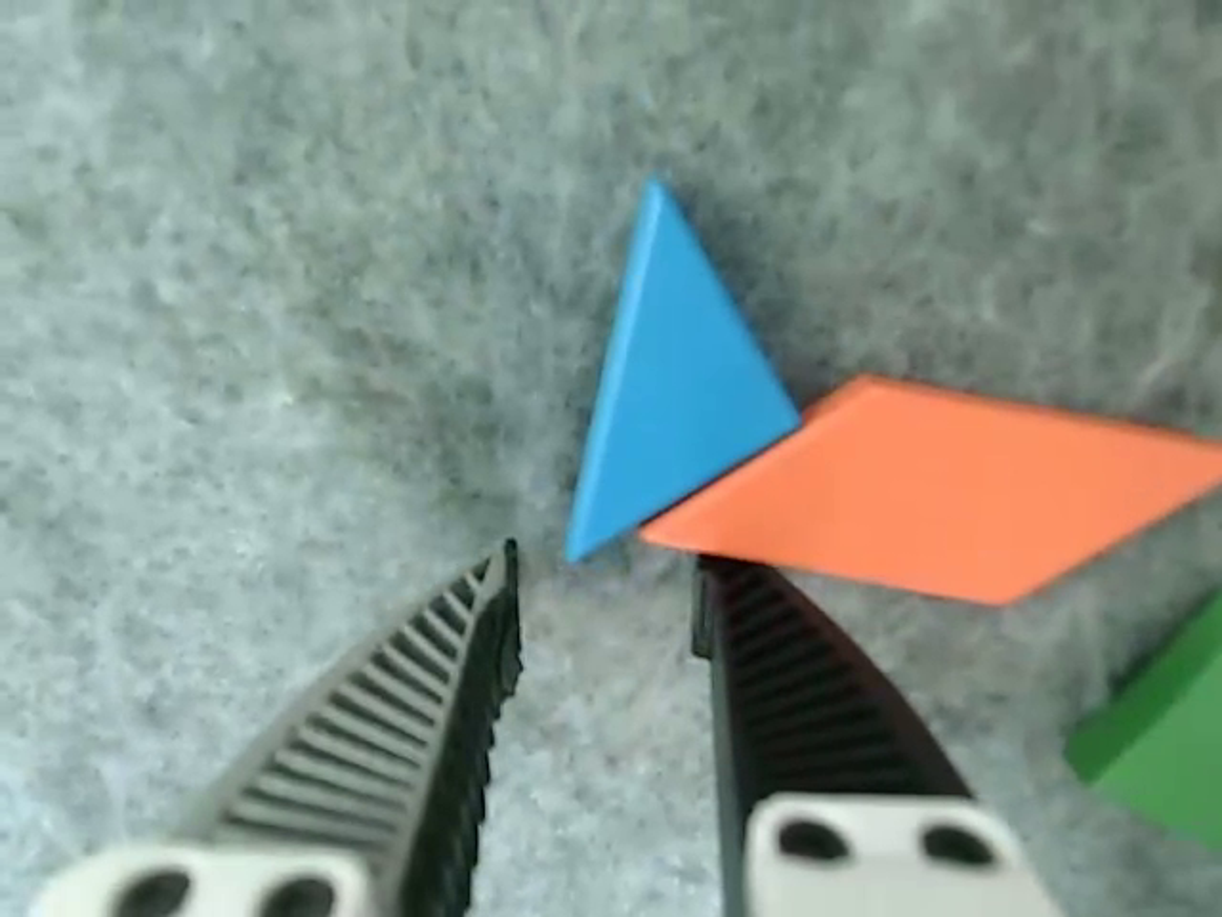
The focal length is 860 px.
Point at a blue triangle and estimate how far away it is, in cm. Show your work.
Pixel: (694, 400)
Edge pixels: (604, 369), (796, 411)
Span in the image = sqrt((796 - 604)^2 + (411 - 369)^2) = 197 px
Actual span: about 2.5 cm
Distance = focal length * actual span / span in the image = 860 * 2.5 / 197 = 10.9 cm
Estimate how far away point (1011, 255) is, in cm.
11.0
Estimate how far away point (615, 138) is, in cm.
10.1
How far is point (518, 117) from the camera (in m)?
0.100
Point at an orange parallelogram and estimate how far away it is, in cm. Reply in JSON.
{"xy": [923, 488], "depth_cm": 11.5}
